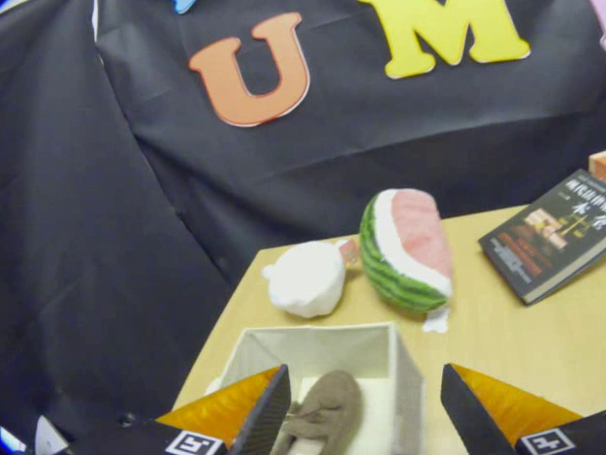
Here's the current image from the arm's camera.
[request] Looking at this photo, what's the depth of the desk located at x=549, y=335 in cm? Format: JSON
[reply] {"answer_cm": 31.0}
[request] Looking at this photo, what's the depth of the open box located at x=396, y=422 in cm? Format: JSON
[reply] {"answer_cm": 20.2}
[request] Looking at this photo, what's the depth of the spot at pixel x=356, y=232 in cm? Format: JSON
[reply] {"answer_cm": 85.9}
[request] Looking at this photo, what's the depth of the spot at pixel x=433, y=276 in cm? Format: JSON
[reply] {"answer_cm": 41.2}
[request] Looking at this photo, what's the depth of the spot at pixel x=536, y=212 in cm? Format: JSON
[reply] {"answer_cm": 44.6}
